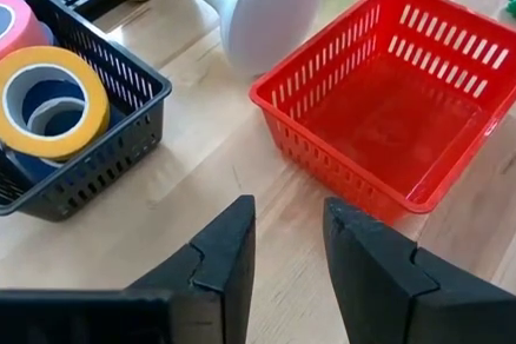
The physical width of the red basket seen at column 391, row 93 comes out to 117 mm.
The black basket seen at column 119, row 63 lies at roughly 252 mm from the camera.
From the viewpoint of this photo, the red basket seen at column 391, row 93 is 289 mm away.
